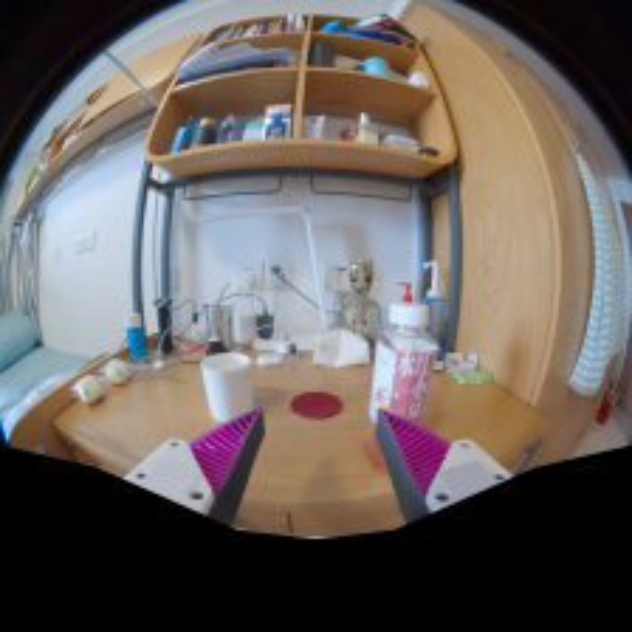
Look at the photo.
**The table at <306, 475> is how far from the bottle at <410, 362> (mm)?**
171mm

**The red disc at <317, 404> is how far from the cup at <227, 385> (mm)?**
156mm

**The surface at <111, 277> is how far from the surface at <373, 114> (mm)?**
1138mm

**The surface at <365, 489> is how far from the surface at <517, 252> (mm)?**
487mm

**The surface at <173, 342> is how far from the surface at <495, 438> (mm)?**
794mm

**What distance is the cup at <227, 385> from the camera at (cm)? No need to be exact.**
31cm

